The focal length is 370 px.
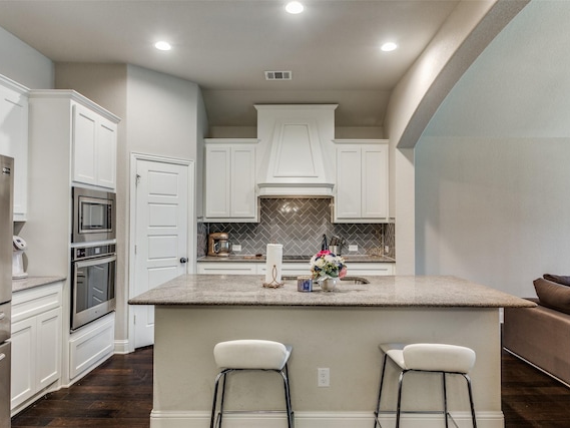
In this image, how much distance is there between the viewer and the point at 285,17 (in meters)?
3.12

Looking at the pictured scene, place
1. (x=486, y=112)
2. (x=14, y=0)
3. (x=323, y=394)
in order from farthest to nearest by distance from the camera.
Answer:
(x=486, y=112), (x=14, y=0), (x=323, y=394)

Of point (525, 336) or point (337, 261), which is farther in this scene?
point (525, 336)

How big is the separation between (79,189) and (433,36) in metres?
3.45

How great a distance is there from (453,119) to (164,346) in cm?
434

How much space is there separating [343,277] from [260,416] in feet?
3.50

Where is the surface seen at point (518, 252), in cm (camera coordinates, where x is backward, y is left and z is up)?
(-502, -318, -52)

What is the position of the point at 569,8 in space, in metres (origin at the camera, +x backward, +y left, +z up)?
(-3.33, -2.58, 1.86)

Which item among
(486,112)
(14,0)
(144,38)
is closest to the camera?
(14,0)

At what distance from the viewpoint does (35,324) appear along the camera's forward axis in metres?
2.84

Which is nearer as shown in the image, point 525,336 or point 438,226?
point 525,336

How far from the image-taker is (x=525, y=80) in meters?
4.24

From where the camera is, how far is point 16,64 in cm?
355

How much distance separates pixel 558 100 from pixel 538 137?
0.62 meters

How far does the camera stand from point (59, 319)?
3.12 metres

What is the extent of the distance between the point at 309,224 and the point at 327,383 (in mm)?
2909

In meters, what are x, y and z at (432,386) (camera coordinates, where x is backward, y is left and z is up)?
(-2.44, -0.97, -1.13)

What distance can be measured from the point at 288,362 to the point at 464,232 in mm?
3607

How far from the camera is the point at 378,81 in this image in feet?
14.8

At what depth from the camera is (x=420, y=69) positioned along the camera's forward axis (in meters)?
3.74

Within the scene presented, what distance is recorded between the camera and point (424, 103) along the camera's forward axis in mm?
3729

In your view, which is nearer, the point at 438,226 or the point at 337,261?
the point at 337,261

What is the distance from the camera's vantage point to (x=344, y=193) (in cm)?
490
